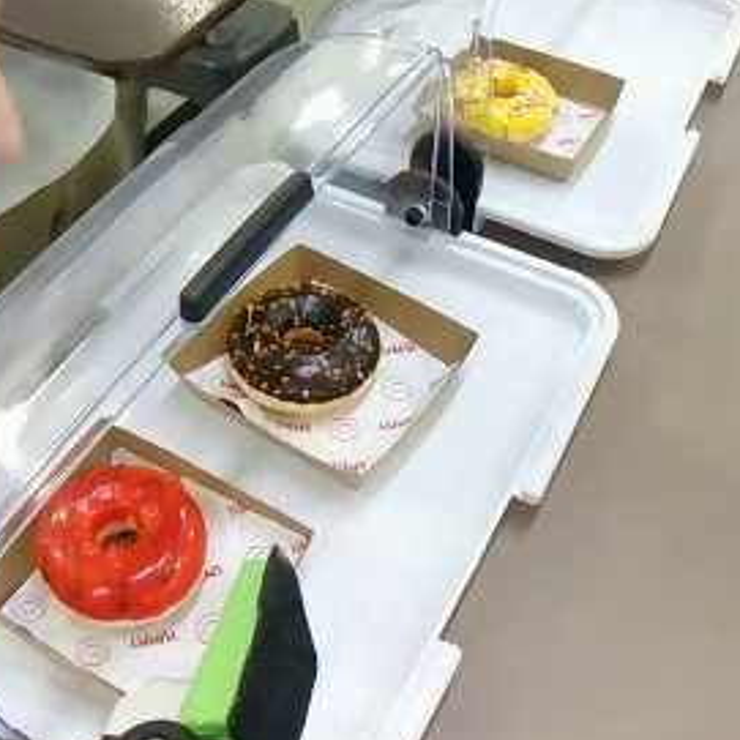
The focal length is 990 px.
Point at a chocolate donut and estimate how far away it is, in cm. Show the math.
Position in the image: (301, 345)
Opposite edges: (228, 346), (378, 346)
Size in pixels = 378 - 228 = 150 px
Real size ≈ 9.0 cm
Depth = focal length × real size / size in pixels = 990 × 9.0 / 150 = 59.4 cm
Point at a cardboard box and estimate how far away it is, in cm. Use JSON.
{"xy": [356, 440], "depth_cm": 56.0}
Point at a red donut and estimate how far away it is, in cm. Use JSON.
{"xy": [124, 531], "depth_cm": 47.5}
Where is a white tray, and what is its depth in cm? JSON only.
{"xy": [397, 544], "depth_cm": 52.0}
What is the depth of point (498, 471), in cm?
56.3
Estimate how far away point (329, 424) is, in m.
0.563
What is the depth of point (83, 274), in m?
0.411
